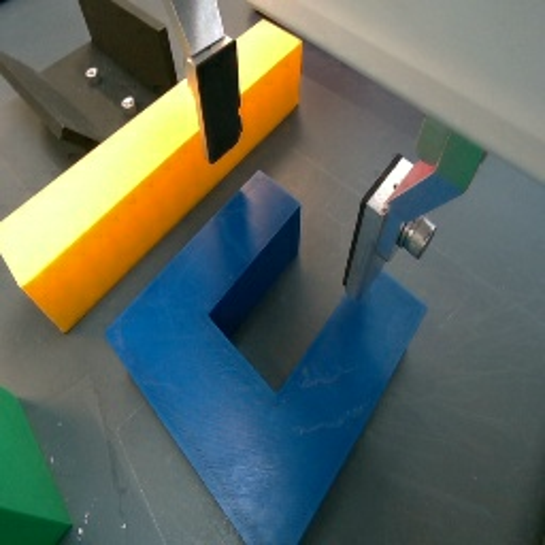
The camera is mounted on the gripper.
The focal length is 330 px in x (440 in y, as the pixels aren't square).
Question: So how far away from us is point (252, 43) in this picture, in cm?
Answer: 22.5 centimetres

Question: Give me the depth of point (84, 375). Report lengths in cm.
Answer: 16.7 centimetres

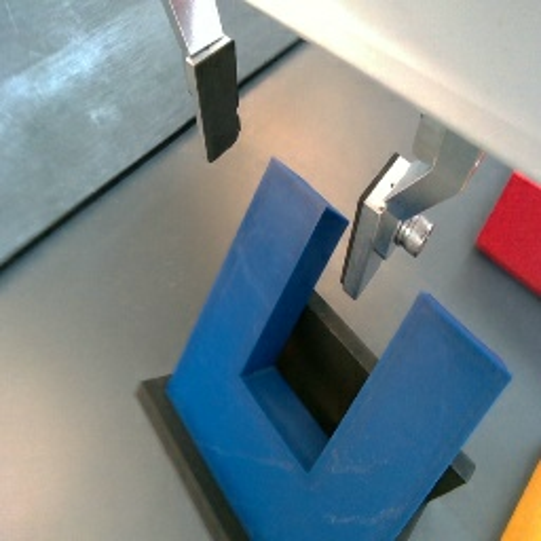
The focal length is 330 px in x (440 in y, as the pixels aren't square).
Question: So how far away from us is point (465, 210) in this picture, in cm?
Answer: 23.7 centimetres

Question: Give me the depth of point (161, 241). Report lengths in cm.
Answer: 24.2 centimetres

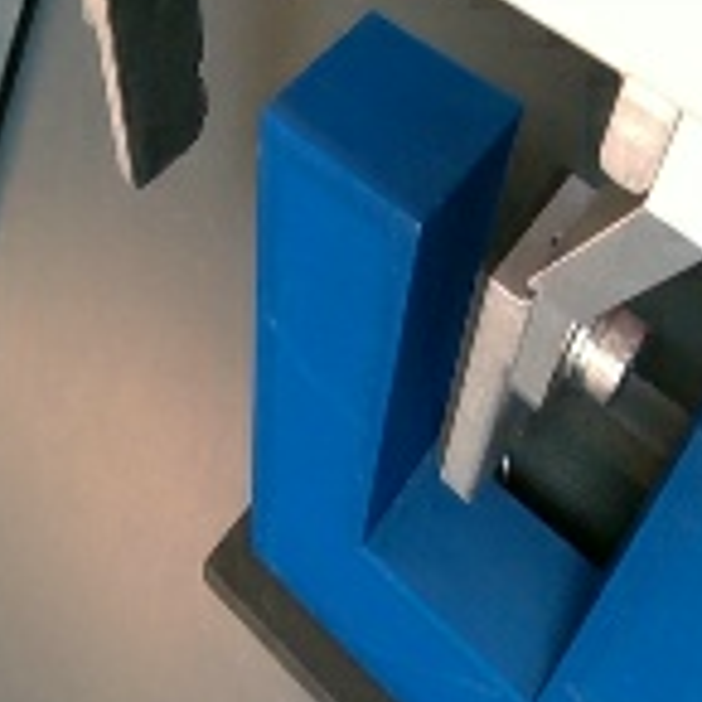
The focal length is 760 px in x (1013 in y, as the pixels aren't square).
Question: So how far away from us is point (656, 665) in this picture, in cm?
Answer: 11.7 centimetres

Question: Give me the depth of point (438, 99). Report lengths in cm.
Answer: 12.4 centimetres

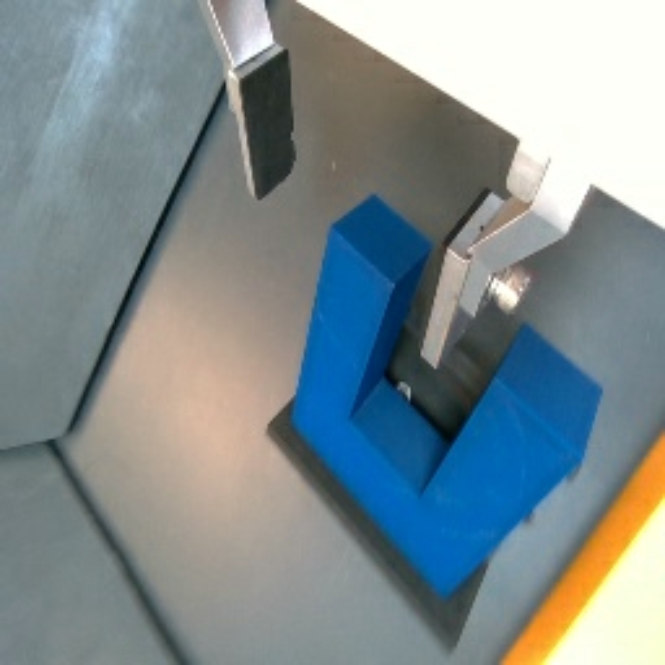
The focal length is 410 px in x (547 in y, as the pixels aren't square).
Question: So how far away from us is point (209, 468) in this picture, in cm?
Answer: 27.4 centimetres

Question: Give me the depth of point (22, 206). Report lengths in cm.
Answer: 26.5 centimetres

